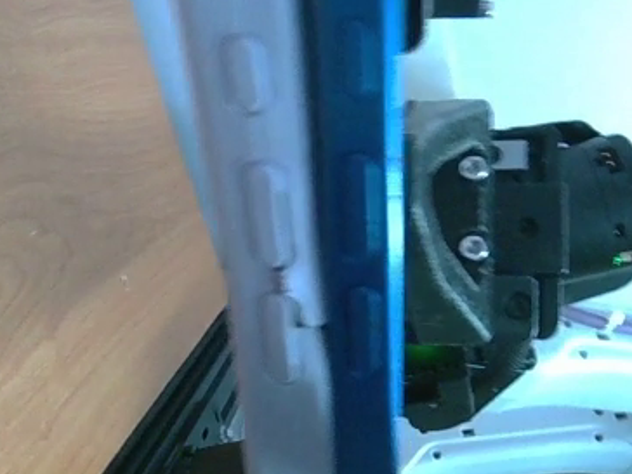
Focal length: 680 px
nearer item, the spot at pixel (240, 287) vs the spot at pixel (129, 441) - the spot at pixel (240, 287)
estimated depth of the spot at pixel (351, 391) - 3.1 inches
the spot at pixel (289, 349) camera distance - 3.0 inches
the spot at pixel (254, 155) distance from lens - 2.6 inches
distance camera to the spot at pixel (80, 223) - 18.6 inches
